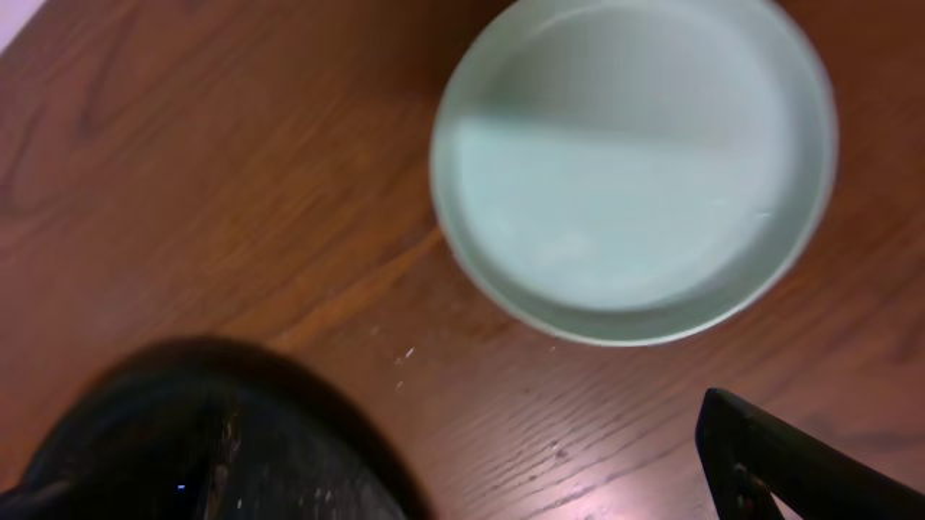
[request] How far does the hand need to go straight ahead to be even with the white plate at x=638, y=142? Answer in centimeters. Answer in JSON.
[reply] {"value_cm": 18.1}
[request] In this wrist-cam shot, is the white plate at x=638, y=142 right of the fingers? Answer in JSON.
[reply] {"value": true}
